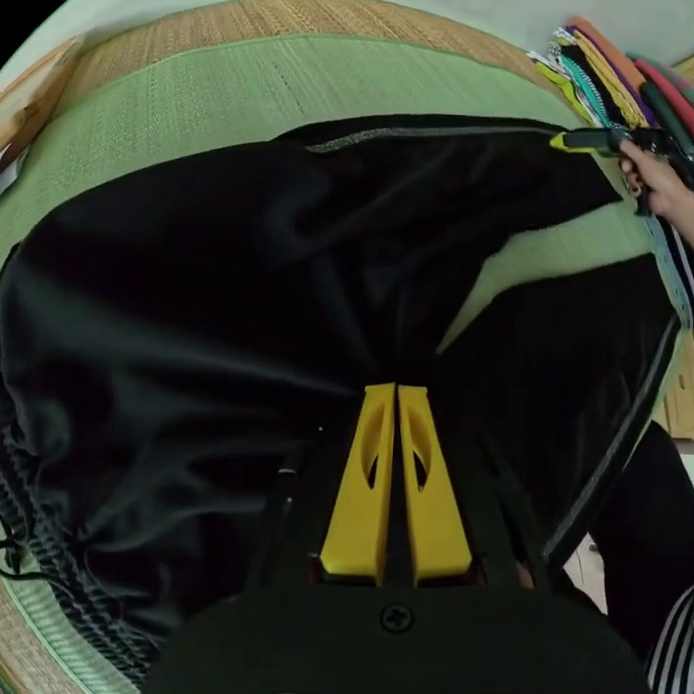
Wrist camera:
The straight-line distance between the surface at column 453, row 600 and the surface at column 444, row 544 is 1.8 centimetres.
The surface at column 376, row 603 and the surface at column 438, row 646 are 1.5 centimetres apart.
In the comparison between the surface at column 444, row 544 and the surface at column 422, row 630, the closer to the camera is the surface at column 422, row 630.
